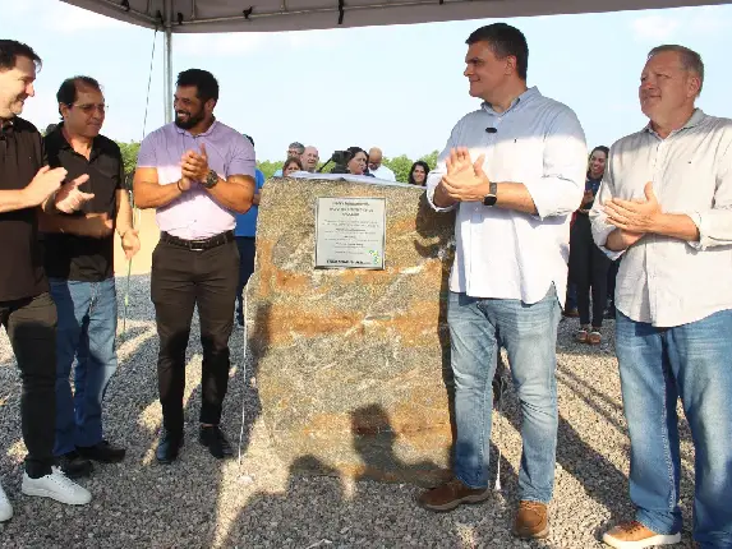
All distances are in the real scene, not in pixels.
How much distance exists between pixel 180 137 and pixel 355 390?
180cm

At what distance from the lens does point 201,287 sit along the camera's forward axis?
3.99 metres

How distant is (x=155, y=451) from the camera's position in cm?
424

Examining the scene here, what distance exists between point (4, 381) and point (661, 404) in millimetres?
5170

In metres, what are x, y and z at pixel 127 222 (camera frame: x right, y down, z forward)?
(-1.46, -0.32, 4.11)

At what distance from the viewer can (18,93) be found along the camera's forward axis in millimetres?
3118

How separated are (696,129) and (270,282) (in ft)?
7.18

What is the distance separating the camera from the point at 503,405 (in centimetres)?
529

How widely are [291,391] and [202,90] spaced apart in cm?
181

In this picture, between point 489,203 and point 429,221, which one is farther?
point 429,221

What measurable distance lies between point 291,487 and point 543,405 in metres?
1.47

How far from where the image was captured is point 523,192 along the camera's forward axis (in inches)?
117

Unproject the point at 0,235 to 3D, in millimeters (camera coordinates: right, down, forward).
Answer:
(-1693, -181, 3093)

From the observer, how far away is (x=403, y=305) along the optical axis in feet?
12.3

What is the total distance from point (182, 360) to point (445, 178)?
2.03 m

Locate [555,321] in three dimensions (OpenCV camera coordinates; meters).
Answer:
(0.87, 0.22, 3.21)

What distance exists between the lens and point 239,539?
3.20m

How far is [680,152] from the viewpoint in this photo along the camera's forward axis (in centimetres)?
292

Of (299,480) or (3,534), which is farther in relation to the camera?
(299,480)

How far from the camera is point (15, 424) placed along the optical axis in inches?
184
